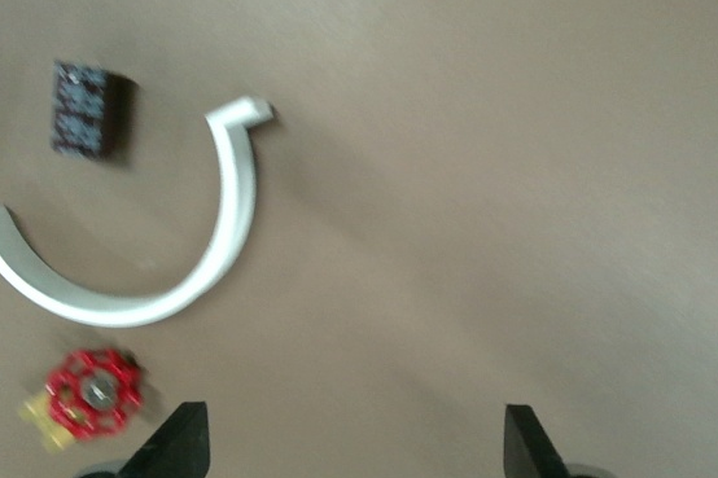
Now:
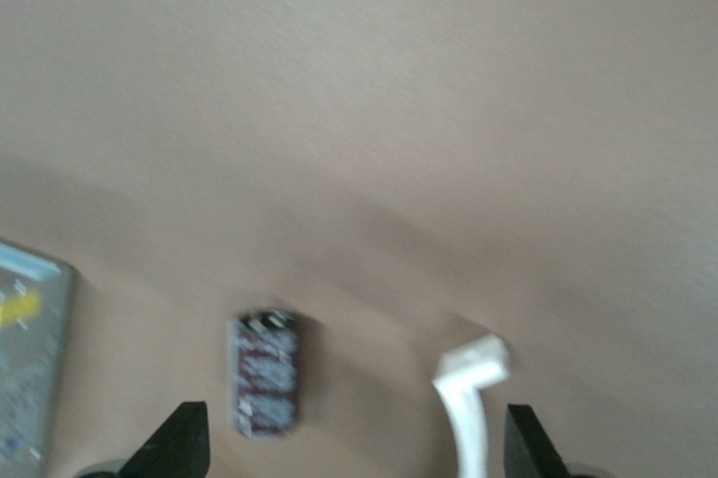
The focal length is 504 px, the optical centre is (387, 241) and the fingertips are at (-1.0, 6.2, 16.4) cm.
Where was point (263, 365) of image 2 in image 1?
[75, 91]
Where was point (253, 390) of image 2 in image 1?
[66, 111]
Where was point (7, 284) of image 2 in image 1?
out of view
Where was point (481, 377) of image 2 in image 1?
[239, 113]
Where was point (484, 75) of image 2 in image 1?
out of view
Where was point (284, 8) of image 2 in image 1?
out of view
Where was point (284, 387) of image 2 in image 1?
[93, 114]
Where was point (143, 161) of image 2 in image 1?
out of view
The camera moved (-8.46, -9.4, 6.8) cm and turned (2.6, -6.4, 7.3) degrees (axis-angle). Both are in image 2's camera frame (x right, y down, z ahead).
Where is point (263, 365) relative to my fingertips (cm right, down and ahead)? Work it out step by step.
Same point in image 1: (75, 91)
Lens distortion: small
Without the rotation = (75, 91) rotated by (-2.6, 6.4, -7.3) degrees = (137, 158)
Parallax in y = 158 - 365 = -207 px
Pixels from centre = 158 - 241 = -83 px
Depth = (focal length * move down - pixels from centre * move ahead) / parallax = (504 * (-9.4) - (-83) * 6.8) / (-207) = (-4737.6 - (-564.4)) / (-207) = -4173.2 / (-207) = 20.2 cm
Right of the camera = (x - centre x) * depth / focal length = (263 - 387) * 20.2 / 504 = -5.0 cm
Down from the camera = (y - centre y) * depth / focal length = (365 - 241) * 20.2 / 504 = 5.0 cm
Offset = (right, down, depth) - fingertips = (-5.0, 5.0, 20.2) - (-1.0, 6.2, 16.4) = (-4.0, -1.2, 3.8) cm
Would the fingertips close on that exact spot? no
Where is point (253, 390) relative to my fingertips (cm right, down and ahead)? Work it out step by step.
Same point in image 1: (66, 111)
Lens distortion: small
Without the rotation = (66, 111) rotated by (-2.6, 6.4, -7.3) degrees = (131, 178)
Parallax in y = 178 - 390 = -212 px
Pixels from centre = 178 - 241 = -63 px
Depth = (focal length * move down - pixels from centre * move ahead) / parallax = (504 * (-9.4) - (-63) * 6.8) / (-212) = (-4737.6 - (-428.4)) / (-212) = -4309.2 / (-212) = 20.3 cm
Right of the camera = (x - centre x) * depth / focal length = (253 - 387) * 20.3 / 504 = -5.4 cm
Down from the camera = (y - centre y) * depth / focal length = (390 - 241) * 20.3 / 504 = 6.0 cm
Offset = (right, down, depth) - fingertips = (-5.4, 6.0, 20.3) - (-1.0, 6.2, 16.4) = (-4.4, -0.2, 3.9) cm
Would the fingertips close on that exact spot? no
